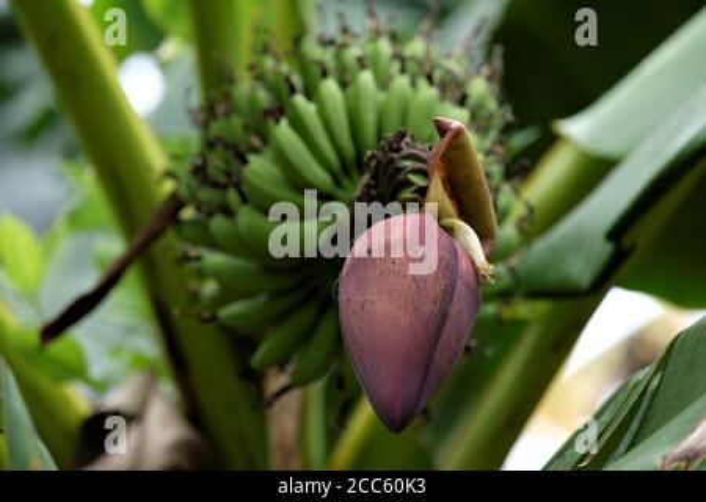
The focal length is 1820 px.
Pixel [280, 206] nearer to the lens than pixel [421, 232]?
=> no
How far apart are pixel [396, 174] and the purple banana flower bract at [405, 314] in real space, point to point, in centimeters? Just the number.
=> 28
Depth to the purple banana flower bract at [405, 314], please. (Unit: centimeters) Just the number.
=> 166
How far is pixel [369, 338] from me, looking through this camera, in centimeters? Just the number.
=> 167
